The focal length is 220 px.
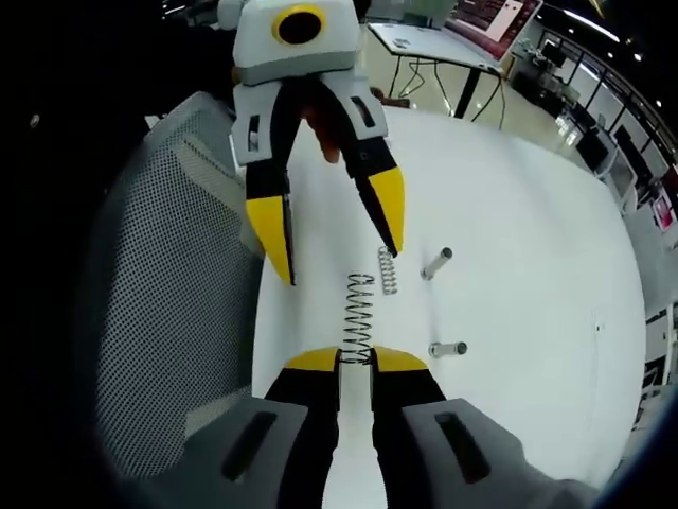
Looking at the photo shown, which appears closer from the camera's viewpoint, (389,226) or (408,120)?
(389,226)

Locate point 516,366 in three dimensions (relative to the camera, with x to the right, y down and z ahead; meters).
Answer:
(0.212, 0.142, 0.195)

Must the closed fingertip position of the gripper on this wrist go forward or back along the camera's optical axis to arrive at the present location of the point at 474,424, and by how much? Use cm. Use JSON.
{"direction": "back", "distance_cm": 8.5}

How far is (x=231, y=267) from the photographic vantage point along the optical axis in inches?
9.04

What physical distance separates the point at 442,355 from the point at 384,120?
20.5cm

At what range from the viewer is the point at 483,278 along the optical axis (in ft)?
0.803

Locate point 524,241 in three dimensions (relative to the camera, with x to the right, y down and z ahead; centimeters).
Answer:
(27.8, -1.8, 27.1)

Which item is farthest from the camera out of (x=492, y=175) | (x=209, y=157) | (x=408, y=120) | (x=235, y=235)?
(x=408, y=120)

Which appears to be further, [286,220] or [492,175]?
[492,175]

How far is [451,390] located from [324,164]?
1.111ft

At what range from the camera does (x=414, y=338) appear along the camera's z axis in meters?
0.215

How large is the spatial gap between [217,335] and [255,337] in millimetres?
43

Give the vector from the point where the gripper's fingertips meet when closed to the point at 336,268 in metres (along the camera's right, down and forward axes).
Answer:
(-0.016, -0.044, 0.122)

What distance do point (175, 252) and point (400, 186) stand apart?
0.198m

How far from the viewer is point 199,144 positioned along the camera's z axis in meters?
0.178

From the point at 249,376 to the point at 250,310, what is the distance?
84 mm

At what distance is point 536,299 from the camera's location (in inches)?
9.12

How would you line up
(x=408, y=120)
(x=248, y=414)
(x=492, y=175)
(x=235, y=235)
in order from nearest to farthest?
1. (x=248, y=414)
2. (x=235, y=235)
3. (x=492, y=175)
4. (x=408, y=120)

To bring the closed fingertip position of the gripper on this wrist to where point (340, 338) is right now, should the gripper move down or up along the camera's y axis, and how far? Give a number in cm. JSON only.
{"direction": "down", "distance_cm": 2.5}

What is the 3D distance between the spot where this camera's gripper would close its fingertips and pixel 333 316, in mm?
101

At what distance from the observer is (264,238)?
114mm

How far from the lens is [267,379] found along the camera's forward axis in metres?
0.194

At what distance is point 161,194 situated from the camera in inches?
5.82

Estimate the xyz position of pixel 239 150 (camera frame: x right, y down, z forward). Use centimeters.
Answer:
(-6.0, -5.7, 10.5)

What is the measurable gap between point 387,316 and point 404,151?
26.3 cm

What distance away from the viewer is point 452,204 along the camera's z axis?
0.292m

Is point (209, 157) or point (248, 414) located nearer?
point (248, 414)
